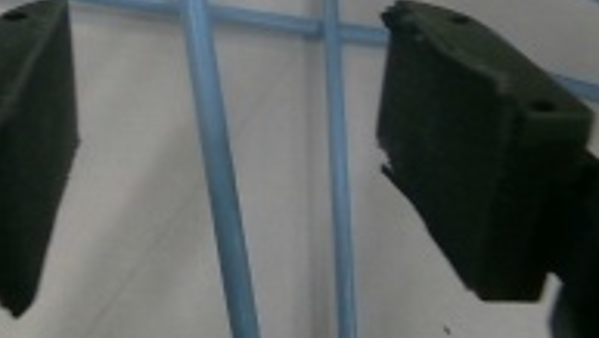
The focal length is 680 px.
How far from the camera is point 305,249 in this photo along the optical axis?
16.8 centimetres

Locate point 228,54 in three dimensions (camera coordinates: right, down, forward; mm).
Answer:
(-19, -30, 175)

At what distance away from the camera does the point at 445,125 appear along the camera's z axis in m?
0.100

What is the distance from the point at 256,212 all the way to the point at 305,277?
0.019 m

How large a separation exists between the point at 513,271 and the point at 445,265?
86mm

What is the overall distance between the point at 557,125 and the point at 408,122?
0.030 m

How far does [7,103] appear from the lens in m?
0.077

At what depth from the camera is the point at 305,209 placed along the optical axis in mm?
171

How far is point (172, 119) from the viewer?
16.6cm

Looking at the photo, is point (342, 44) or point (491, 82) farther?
point (342, 44)

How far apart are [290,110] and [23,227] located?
0.099m

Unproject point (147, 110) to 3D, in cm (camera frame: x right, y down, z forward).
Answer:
(-3.8, -1.5, 16.5)

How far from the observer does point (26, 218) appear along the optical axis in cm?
8.7

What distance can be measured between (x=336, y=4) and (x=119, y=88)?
0.065m

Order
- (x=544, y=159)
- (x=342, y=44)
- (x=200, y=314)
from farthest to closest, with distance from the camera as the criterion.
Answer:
1. (x=342, y=44)
2. (x=200, y=314)
3. (x=544, y=159)

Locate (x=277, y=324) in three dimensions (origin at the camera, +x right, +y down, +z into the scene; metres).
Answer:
(-0.006, 0.036, 0.162)

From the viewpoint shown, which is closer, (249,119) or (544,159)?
(544,159)

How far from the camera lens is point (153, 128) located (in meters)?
0.164

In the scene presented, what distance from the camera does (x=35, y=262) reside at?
0.092 m

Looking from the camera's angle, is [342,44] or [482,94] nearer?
[482,94]

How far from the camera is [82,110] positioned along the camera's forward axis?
6.29 inches

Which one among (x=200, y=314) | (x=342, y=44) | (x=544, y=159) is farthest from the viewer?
(x=342, y=44)

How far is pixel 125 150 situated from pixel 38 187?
0.228ft
